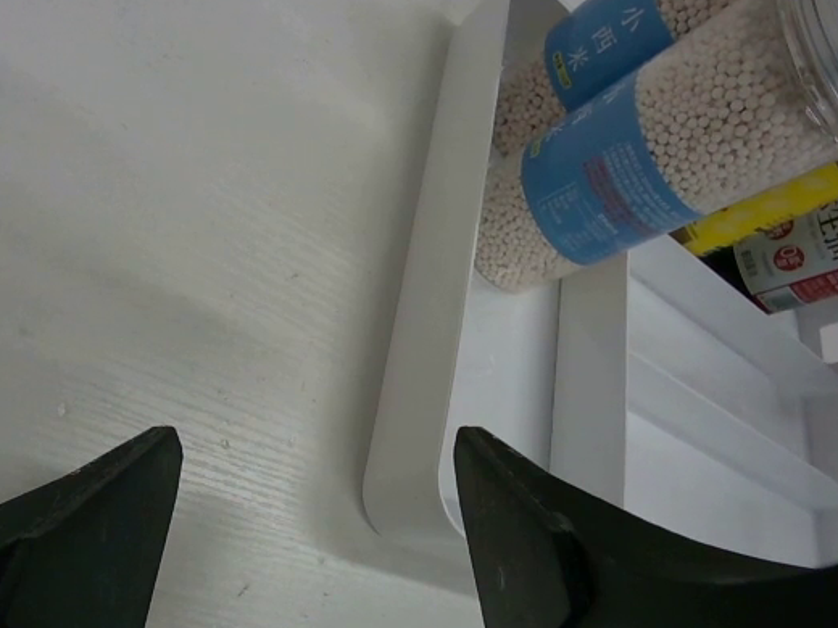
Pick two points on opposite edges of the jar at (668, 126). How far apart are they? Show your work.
Real size ≈ 5.5 cm
Opposite edges: (642, 67), (707, 213)
Apparent size = √((707 − 642)² + (213 − 67)²) = 160 px
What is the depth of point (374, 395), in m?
0.24
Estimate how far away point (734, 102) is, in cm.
18.7
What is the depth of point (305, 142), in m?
0.25
